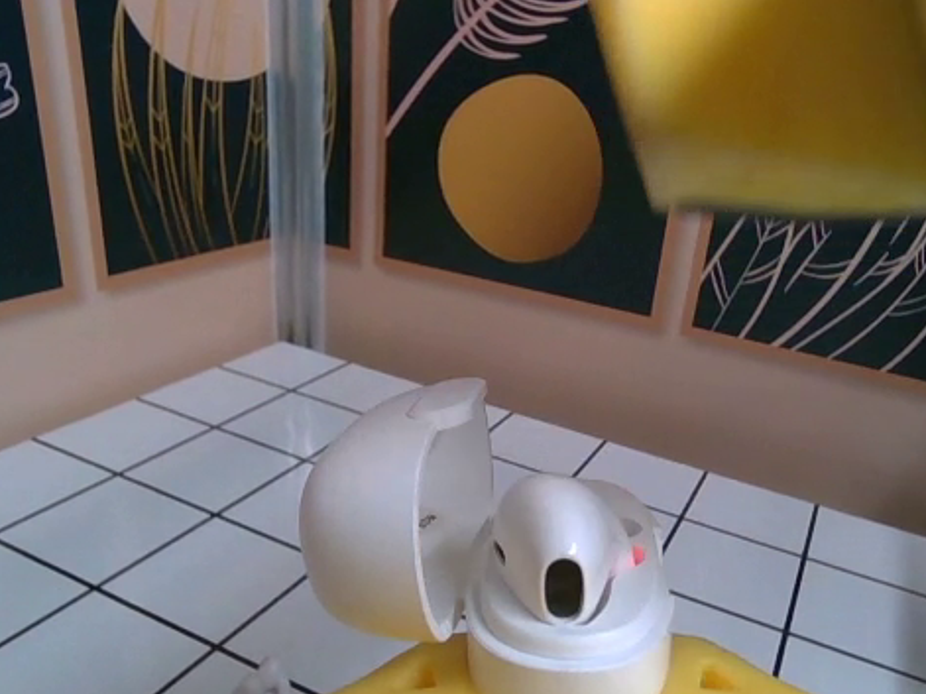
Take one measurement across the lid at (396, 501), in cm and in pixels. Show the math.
Actual size ~ 2.4 cm
Opposite edges: (396, 398), (396, 637)
Apparent size = 637 - 398 = 239 px
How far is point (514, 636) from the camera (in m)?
0.07
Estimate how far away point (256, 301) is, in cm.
86.4
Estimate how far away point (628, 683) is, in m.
0.07
